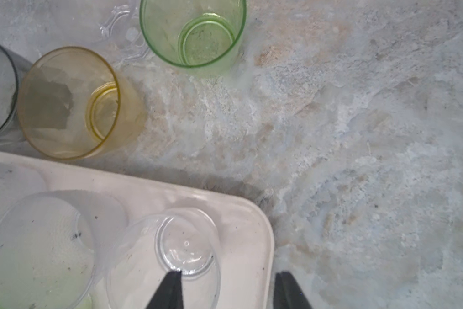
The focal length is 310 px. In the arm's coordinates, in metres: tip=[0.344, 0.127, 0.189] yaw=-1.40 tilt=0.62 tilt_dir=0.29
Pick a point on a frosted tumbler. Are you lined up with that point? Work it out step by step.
Frosted tumbler: at (58, 232)
Going straight down, the gripper lands at: (242, 207)
Offset right in the picture ≈ -0.115 m
Offset up in the picture ≈ -0.007 m
Picture right, in the arm's axes = (cos(yaw), sin(yaw)) = (cos(-1.40), sin(-1.40)) = (0.170, -0.985)
Picture up, in the arm's axes = (-sin(yaw), cos(yaw)) = (0.985, 0.170)
Move = offset right × picture right + offset up × picture up = -0.115 × (0.170, -0.985) + (-0.007) × (0.985, 0.170) = (-0.026, 0.112) m
New position = tip + move = (0.344, 0.127) + (-0.026, 0.112) = (0.318, 0.239) m
Length of the move = √((-0.026)² + 0.112²) = 0.115 m
Lined up (within 0.02 m)? 0.115 ≥ 0.02, so no
